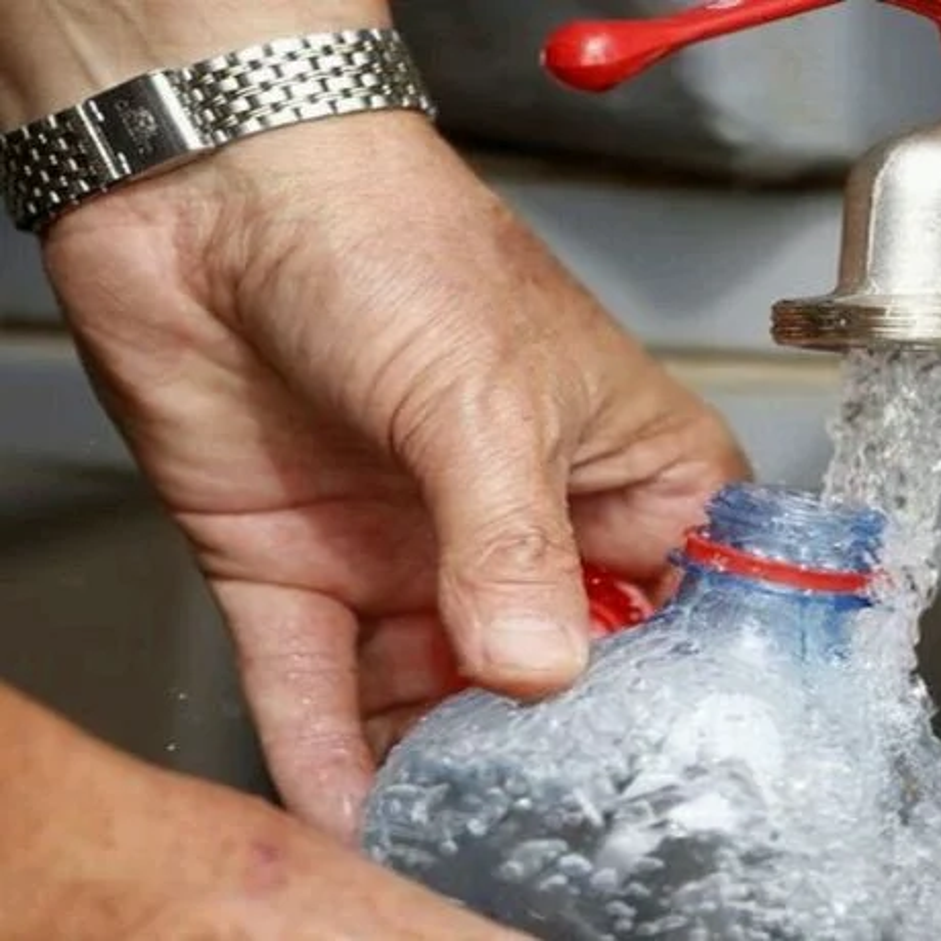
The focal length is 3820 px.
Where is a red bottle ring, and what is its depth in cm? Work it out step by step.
Position in the image: (770, 569)
Edge pixels: (684, 549), (866, 590)
Size in the image = sqrt((866 - 684)**2 + (590 - 549)**2) = 187 px
True size ~ 3.5 cm
Distance from the camera = focal length * true size / size in the image = 3820 * 3.5 / 187 = 71.5 cm
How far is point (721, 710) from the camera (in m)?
0.71
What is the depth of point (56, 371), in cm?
90.4
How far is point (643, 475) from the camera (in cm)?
83.3
